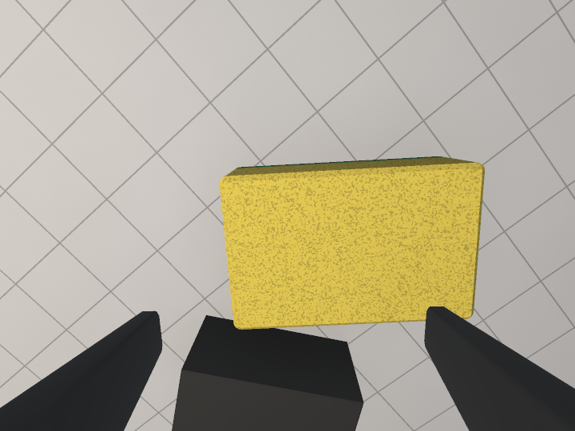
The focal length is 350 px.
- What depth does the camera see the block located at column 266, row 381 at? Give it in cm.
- Around 14.8 cm.
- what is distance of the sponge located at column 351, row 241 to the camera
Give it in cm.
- Around 13.8 cm.
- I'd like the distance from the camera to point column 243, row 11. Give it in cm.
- Point column 243, row 11 sits about 15.3 cm away.
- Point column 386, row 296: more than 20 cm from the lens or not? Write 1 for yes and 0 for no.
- 0
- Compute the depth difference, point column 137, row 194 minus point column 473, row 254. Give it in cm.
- 3.3 cm.
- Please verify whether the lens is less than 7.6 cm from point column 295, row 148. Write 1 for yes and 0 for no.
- 0
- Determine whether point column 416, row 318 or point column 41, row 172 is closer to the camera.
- Looks like point column 416, row 318.
